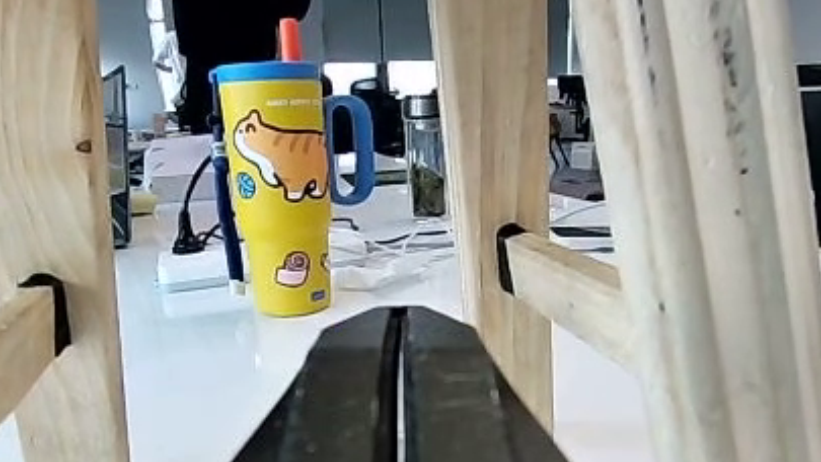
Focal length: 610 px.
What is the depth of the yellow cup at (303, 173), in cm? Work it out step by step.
Actual size ≈ 20.2 cm
Opposite edges: (285, 63), (326, 305)
Apparent size = √((326 − 285)² + (305 − 63)²) = 245 px
Depth = focal length × actual size / apparent size = 610 × 20.2 / 245 = 50.3 cm
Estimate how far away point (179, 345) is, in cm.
46.5
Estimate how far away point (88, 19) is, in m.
0.18
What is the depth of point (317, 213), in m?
0.52
